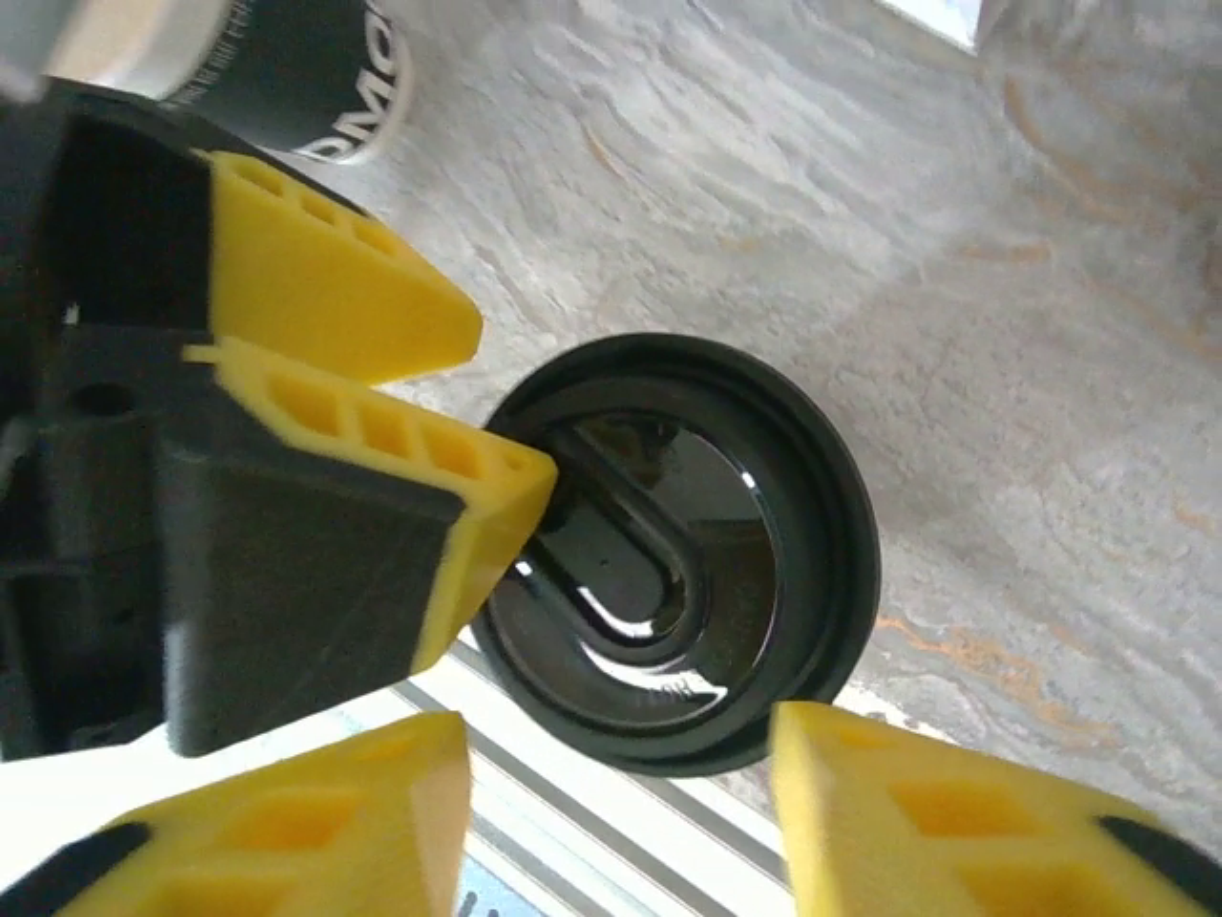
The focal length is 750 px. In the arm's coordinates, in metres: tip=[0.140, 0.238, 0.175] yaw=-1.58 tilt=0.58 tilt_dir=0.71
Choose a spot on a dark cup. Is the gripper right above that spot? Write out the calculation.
Dark cup: pixel (285, 79)
Where the gripper would land: (714, 653)
Error right in the picture: about -0.152 m
Error up in the picture: about 0.156 m
Picture right, in the arm's axes = (cos(yaw), sin(yaw)) = (cos(-1.58), sin(-1.58)) = (-0.009, -1.000)
Picture up, in the arm's axes = (-sin(yaw), cos(yaw)) = (1.000, -0.009)
Move = error right * picture right + error up * picture up = -0.152 * (-0.009, -1.000) + 0.156 * (1.000, -0.009) = (0.157, 0.151) m
Goal = tip + move = (0.140, 0.238) + (0.157, 0.151) = (0.297, 0.389) m
Length of the move = sqrt(0.157^2 + 0.151^2) = 0.218 m
Lined up (within 0.02 m)? 0.218 >= 0.02, so no
